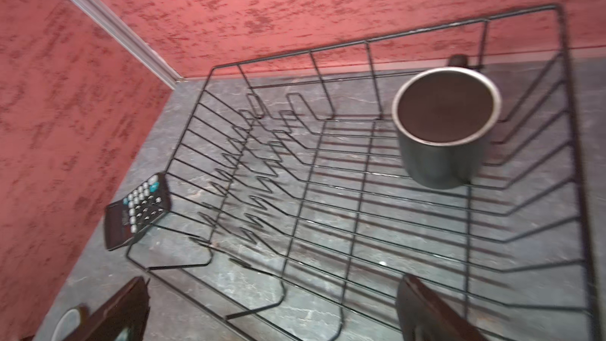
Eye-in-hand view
Operator: Which side of the fingers is the black mug at pixel <444, 130> on, and how far over? A rough figure will do.
Robot: right: 155 millimeters
Operator: Compute the distance along the gripper's forward axis from the finger tips to the black mug at pixel <444, 130>. A rough figure will do.
Robot: 140 millimeters
